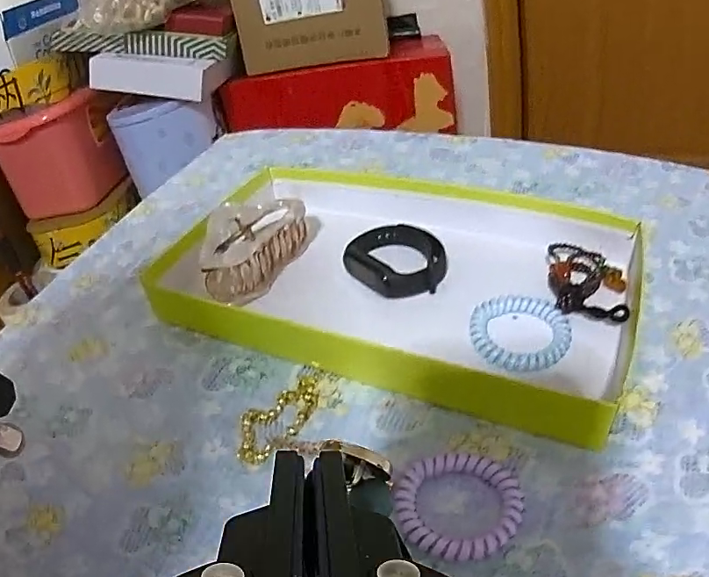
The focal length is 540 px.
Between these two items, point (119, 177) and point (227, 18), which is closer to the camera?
point (227, 18)

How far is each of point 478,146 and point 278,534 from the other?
0.436 m

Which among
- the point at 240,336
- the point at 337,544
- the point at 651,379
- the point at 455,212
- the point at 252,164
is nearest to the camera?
the point at 337,544

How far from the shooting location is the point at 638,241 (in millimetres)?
290

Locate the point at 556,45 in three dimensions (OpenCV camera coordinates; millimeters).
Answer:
(390, -463, 904)

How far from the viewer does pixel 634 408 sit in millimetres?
233

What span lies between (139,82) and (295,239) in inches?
23.63

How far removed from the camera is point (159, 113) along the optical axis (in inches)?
31.47

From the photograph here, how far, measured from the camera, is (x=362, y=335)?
29.4 cm

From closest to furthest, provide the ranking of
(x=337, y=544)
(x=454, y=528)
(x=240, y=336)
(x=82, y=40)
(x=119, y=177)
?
1. (x=337, y=544)
2. (x=454, y=528)
3. (x=240, y=336)
4. (x=82, y=40)
5. (x=119, y=177)

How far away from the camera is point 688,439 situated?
21.4cm

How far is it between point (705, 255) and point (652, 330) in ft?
0.322

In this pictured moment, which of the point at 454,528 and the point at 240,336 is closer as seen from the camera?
the point at 454,528

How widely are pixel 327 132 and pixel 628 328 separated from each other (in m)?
0.378

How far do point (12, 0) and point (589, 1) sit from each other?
1.047 meters

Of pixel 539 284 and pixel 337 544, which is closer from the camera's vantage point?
pixel 337 544

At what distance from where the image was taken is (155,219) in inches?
17.52

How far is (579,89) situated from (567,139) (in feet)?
0.368

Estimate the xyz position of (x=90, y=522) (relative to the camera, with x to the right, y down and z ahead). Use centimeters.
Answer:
(-12.4, 11.0, 21.7)

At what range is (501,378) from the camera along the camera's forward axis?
221 millimetres

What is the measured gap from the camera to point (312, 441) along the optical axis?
24.5 centimetres

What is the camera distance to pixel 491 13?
2.951ft

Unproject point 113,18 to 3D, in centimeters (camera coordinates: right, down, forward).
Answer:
(-36.4, -43.3, 71.3)
